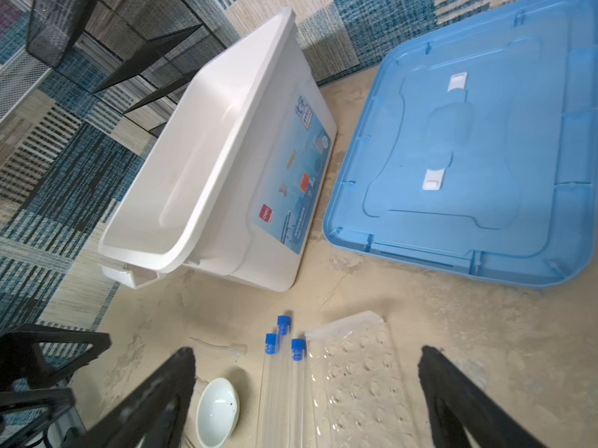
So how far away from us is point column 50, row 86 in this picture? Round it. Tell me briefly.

Roughly 65 centimeters from the viewpoint.

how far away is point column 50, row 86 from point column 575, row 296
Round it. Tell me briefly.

I'd say 102 centimeters.

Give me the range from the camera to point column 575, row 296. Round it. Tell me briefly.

Roughly 18 centimeters from the viewpoint.

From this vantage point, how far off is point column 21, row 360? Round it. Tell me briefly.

Maybe 25 centimeters.

